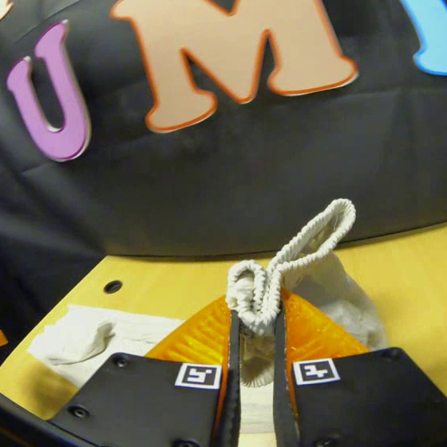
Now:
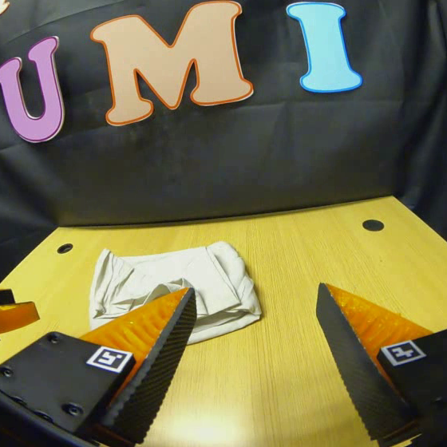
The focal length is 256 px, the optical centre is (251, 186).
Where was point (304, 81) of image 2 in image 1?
[420, 60]
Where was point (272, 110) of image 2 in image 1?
[385, 99]
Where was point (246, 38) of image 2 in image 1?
[332, 4]
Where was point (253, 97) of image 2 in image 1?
[358, 82]
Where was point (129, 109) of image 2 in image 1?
[181, 107]
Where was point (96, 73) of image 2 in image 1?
[127, 63]
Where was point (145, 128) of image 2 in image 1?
[206, 133]
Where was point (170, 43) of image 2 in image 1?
[229, 10]
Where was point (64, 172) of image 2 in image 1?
[101, 196]
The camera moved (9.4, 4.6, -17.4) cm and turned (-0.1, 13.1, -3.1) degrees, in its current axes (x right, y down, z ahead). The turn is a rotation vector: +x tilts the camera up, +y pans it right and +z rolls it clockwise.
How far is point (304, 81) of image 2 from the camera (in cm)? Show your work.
In image 1: (420, 60)
Lens distortion: too large to triangulate
Depth ≈ 54.4 cm
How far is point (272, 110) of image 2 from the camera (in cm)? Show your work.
In image 1: (385, 99)
Lens distortion: too large to triangulate
Depth ≈ 56.6 cm
